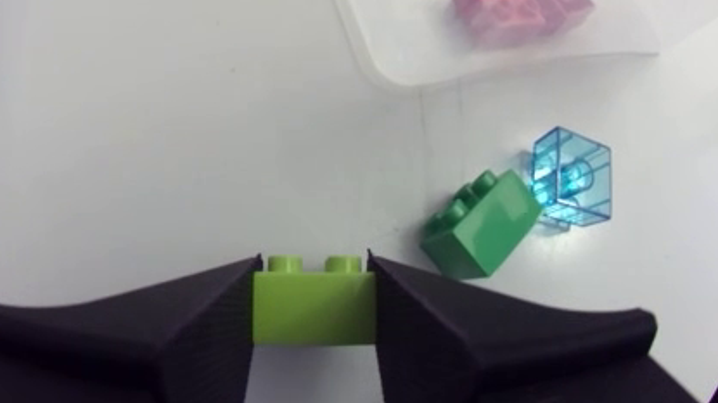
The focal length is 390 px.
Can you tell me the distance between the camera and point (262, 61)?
0.149m

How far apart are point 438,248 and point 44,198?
0.498ft

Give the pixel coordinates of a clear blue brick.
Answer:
(573,175)

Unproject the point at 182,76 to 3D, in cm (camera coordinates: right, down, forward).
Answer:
(-7.1, -5.0, 14.1)

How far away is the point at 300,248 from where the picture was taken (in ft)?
0.443

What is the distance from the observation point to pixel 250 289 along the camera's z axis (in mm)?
92

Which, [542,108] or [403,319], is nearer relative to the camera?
[403,319]

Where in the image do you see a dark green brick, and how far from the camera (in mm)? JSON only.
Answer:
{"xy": [485, 220], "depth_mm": 115}

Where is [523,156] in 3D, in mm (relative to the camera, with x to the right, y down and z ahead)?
(72, -18, 159)

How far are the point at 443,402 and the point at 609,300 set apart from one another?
0.478ft

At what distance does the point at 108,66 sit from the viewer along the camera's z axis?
0.448ft

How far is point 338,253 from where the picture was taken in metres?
0.137

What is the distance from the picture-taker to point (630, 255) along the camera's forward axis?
0.160 m

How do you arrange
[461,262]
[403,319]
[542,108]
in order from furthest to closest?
[542,108]
[461,262]
[403,319]

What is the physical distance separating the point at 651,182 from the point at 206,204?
0.220 m

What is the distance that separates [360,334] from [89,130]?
0.424 feet

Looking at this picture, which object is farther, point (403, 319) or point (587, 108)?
point (587, 108)

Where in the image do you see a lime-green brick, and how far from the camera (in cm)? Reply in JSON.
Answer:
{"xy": [315, 301], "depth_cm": 9.8}

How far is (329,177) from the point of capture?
14.3 cm

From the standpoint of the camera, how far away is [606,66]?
18.5 cm
